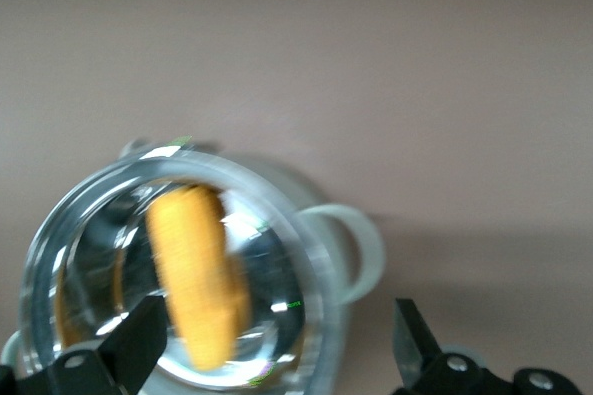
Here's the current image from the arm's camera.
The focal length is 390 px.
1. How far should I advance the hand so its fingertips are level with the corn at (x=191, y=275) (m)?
0.131
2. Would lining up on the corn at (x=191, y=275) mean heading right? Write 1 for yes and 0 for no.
0
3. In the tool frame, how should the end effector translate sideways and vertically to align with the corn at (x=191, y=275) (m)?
left 0.078, then down 0.040
